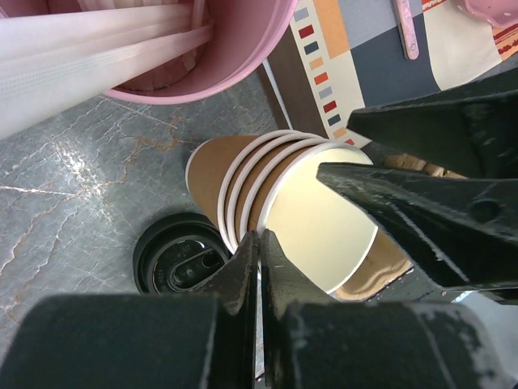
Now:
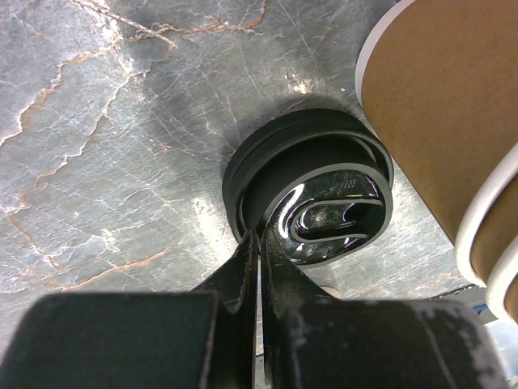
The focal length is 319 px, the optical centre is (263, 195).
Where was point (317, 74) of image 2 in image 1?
[165, 190]
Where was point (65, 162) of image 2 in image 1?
[38, 270]
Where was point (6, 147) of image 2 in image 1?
[6, 269]
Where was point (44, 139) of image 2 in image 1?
[26, 259]
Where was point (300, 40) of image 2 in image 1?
[149, 178]
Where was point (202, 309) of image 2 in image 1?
on the gripper
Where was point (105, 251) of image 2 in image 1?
hidden
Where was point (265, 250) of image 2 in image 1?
on the gripper
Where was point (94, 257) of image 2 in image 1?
hidden
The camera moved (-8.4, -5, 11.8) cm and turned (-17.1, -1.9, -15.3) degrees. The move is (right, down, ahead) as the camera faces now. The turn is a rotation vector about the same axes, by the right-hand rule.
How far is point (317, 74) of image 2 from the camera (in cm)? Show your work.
Match in image 1: (165, 190)
Lens distortion: small
Corrected for the turn = (165, 190) rotated by (17.1, 1.9, 15.3) degrees = (189, 67)
Parallax in x = 189 - 317 = -128 px
Pixels from centre = 189 - 263 = -74 px
Depth = (focal length × move right - pixels from centre × move ahead) / parallax = (319 × (-8.4) - (-74) × 11.8) / (-128) = (-2679.6 - (-873.2)) / (-128) = -1806.4 / (-128) = 14.1 cm
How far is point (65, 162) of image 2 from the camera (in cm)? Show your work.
Match in image 1: (38, 270)
Lens distortion: small
Corrected for the turn = (38, 270) rotated by (17.1, 1.9, 15.3) degrees = (54, 115)
Parallax in y = 115 - 162 = -47 px
Pixels from centre = 115 - 195 = -80 px
Depth = (focal length × move down - pixels from centre × move ahead) / parallax = (319 × (-5) - (-80) × 11.8) / (-47) = (-1595 - (-944)) / (-47) = -651 / (-47) = 13.9 cm
